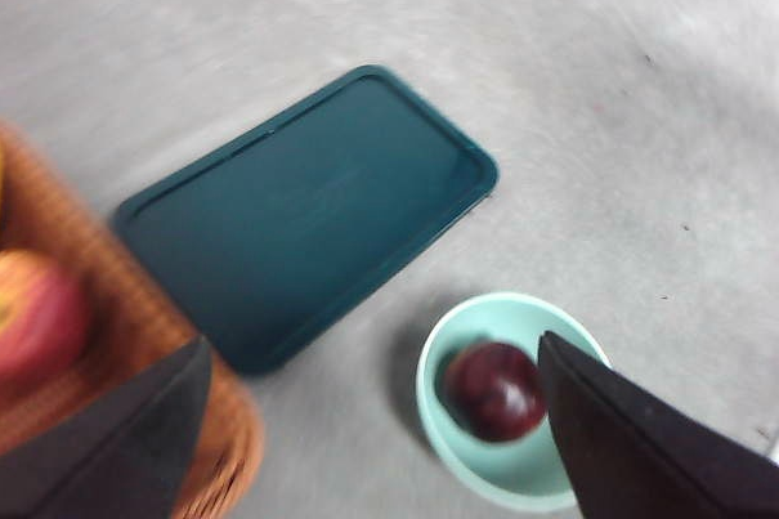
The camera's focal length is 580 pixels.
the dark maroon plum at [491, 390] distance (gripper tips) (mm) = 231
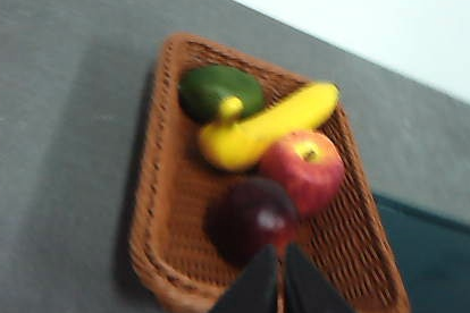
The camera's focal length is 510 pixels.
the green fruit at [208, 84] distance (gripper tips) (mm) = 350
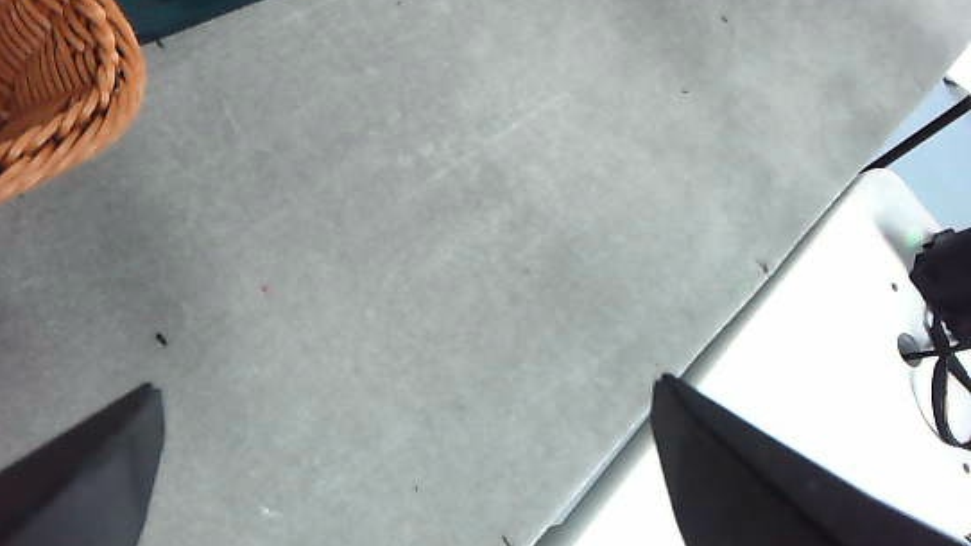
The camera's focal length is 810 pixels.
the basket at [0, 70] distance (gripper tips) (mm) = 231
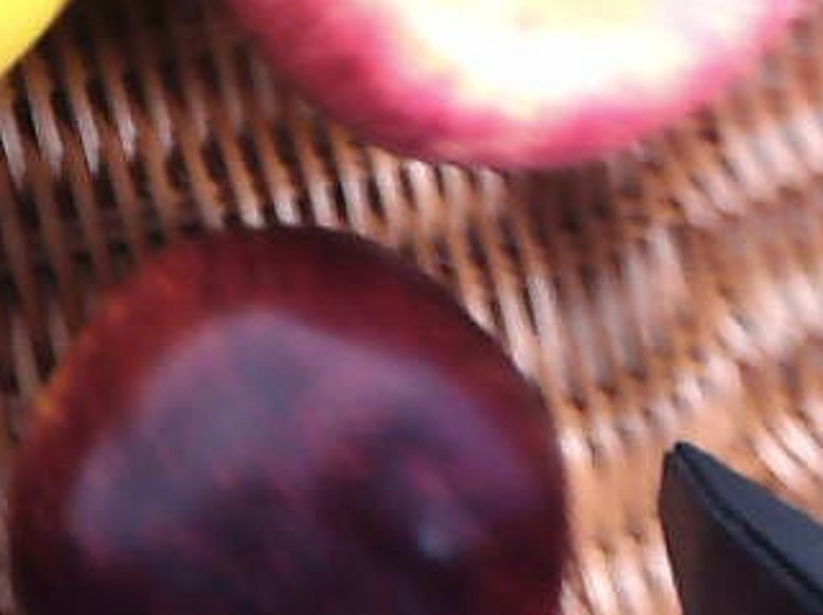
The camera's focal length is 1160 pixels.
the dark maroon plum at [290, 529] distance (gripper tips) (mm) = 17
